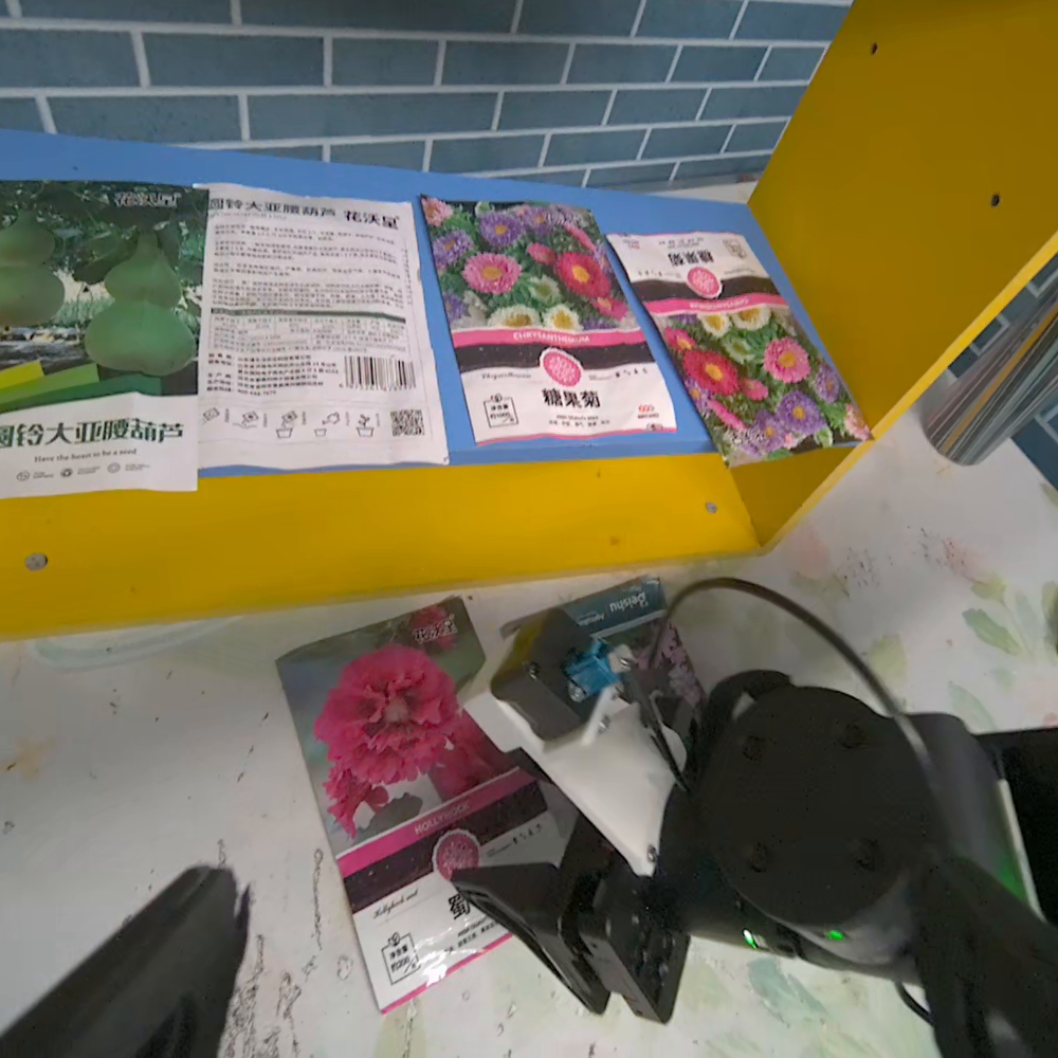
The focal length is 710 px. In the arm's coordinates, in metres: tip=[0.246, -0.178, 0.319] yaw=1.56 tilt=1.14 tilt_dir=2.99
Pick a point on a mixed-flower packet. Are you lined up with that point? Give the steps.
Mixed-flower packet: pixel (770, 399)
Where the gripper would land if lowered straight down: (377, 994)
Offset right in the picture: about 0.171 m
Offset up in the picture: about 0.266 m
Picture right, in the arm's axes = (cos(yaw), sin(yaw)) = (cos(1.56), sin(1.56)) = (0.011, 1.000)
Picture up, in the arm's axes = (-sin(yaw), cos(yaw)) = (-1.000, 0.011)
Move = offset right * picture right + offset up * picture up = 0.171 * (0.011, 1.000) + 0.266 * (-1.000, 0.011) = (-0.264, 0.174) m
Goal = tip + move = (0.246, -0.178) + (-0.264, 0.174) = (-0.018, -0.004) m
Length of the move = sqrt((-0.264)^2 + 0.174^2) = 0.316 m
Lined up (within 0.02 m)? 0.316 >= 0.02, so no
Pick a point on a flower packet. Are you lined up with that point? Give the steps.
Flower packet: pixel (424, 800)
Where the gripper would land if lowered straight down: (377, 994)
Offset right in the picture: about 0.011 m
Offset up in the picture: about 0.081 m
Picture right, in the arm's axes = (cos(yaw), sin(yaw)) = (cos(1.56), sin(1.56)) = (0.011, 1.000)
Picture up, in the arm's axes = (-sin(yaw), cos(yaw)) = (-1.000, 0.011)
Move = offset right * picture right + offset up * picture up = 0.011 * (0.011, 1.000) + 0.081 * (-1.000, 0.011) = (-0.081, 0.012) m
Goal = tip + move = (0.246, -0.178) + (-0.081, 0.012) = (0.165, -0.166) m
Length of the move = sqrt((-0.081)^2 + 0.012^2) = 0.082 m
Lined up (within 0.02 m)? 0.082 >= 0.02, so no
